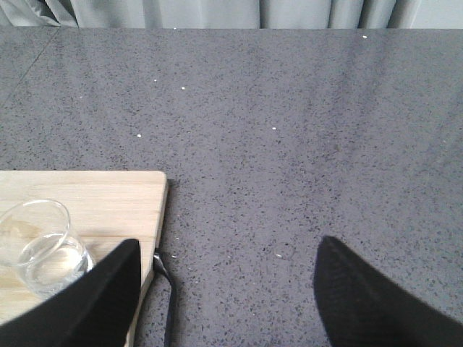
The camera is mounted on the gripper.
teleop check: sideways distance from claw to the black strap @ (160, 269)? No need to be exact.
6 centimeters left
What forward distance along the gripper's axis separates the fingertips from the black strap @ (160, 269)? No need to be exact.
13 centimeters
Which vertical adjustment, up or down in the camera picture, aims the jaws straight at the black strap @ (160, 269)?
down
